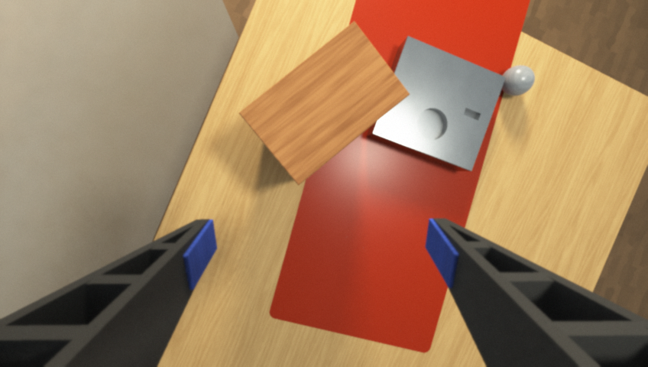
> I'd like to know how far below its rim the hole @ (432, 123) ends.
1.2 centimetres.
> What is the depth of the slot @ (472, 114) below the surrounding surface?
0.9 centimetres.
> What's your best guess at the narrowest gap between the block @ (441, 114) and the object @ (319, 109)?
1.1 centimetres.
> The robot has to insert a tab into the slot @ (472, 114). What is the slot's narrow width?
1.0 centimetres.
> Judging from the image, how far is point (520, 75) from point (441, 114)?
12.4 centimetres.
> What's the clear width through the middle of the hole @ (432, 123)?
4.4 centimetres.
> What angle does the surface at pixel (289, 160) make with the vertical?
90°.
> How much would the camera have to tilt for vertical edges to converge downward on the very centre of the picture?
6°.
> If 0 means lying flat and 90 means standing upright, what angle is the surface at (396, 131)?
0°.
